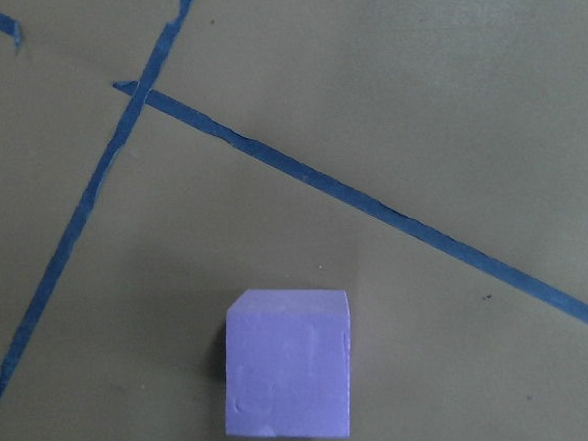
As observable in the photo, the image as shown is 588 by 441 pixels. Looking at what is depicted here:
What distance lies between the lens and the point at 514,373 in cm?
28.4

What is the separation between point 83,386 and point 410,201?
0.232 meters

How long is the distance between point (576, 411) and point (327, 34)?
269 mm

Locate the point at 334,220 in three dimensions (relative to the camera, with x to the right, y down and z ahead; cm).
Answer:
(2.4, 0.0, 28.9)

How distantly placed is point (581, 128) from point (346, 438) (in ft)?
0.760

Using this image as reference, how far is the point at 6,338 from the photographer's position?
305 mm

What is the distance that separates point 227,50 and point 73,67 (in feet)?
0.319

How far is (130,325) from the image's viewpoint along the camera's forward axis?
0.983ft

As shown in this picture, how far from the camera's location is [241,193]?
0.960 feet

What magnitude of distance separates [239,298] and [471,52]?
197 mm

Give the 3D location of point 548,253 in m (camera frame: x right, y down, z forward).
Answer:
(0.150, 0.020, 0.281)

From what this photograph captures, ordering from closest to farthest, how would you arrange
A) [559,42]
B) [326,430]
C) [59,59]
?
[326,430] → [559,42] → [59,59]

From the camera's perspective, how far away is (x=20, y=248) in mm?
303

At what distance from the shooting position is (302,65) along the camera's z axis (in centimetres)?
28.8

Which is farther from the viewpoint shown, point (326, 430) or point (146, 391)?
point (146, 391)

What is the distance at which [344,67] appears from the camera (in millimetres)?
286

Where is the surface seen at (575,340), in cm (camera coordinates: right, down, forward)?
(16.6, 7.1, 28.1)

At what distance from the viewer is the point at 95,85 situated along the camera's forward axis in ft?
0.974

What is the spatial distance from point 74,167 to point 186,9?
0.391 ft

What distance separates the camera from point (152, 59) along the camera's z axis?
0.294 metres

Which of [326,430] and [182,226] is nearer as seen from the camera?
[326,430]

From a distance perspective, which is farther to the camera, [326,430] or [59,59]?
[59,59]

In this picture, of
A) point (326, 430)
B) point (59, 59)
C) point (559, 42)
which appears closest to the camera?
point (326, 430)
